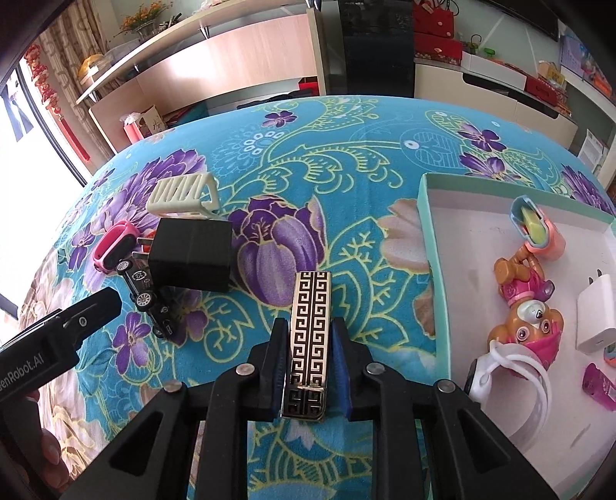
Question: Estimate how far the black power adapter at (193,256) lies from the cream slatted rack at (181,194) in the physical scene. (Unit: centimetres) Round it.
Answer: 5 cm.

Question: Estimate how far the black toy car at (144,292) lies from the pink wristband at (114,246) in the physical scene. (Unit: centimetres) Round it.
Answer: 10 cm.

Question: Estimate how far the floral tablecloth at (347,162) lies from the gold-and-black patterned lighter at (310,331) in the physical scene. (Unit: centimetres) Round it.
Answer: 15 cm.

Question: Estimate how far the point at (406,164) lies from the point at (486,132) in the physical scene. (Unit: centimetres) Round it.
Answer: 15 cm.

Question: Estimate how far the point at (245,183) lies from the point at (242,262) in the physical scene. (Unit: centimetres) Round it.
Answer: 8 cm.

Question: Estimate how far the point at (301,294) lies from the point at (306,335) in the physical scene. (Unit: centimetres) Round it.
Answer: 2 cm.

